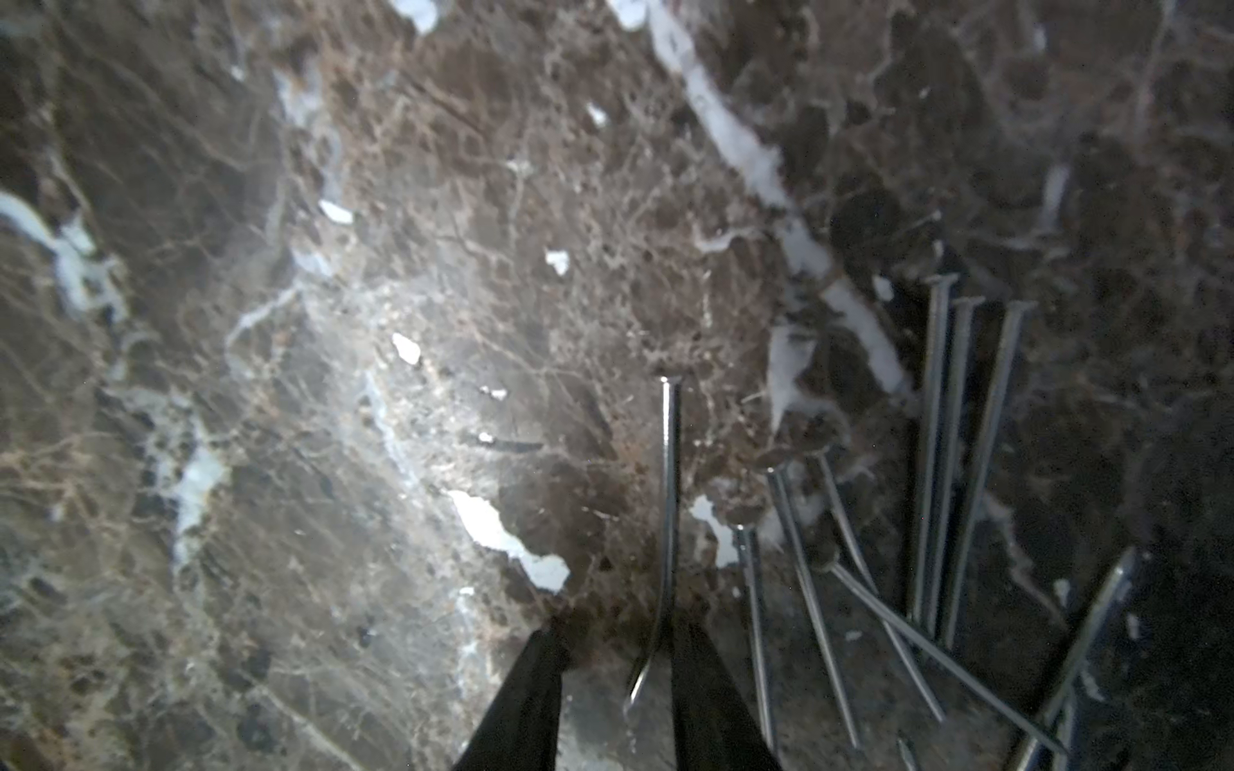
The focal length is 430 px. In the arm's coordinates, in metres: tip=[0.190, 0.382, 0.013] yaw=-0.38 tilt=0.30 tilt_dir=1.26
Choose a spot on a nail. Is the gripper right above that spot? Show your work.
Nail: at (777, 483)
Spot straight below the gripper: (613, 637)
Error right in the picture ≈ 0.033 m
Error up in the picture ≈ 0.035 m
Picture right, in the arm's axes = (cos(yaw), sin(yaw)) = (cos(-0.38), sin(-0.38)) = (0.929, -0.371)
Picture up, in the arm's axes = (-sin(yaw), cos(yaw)) = (0.371, 0.929)
Move = error right × picture right + error up × picture up = 0.033 × (0.929, -0.371) + 0.035 × (0.371, 0.929) = (0.044, 0.020) m
New position = tip + move = (0.190, 0.382) + (0.044, 0.020) = (0.234, 0.402) m
Length of the move = √(0.044² + 0.020²) = 0.048 m
Lined up (within 0.02 m)? 0.048 ≥ 0.02, so no
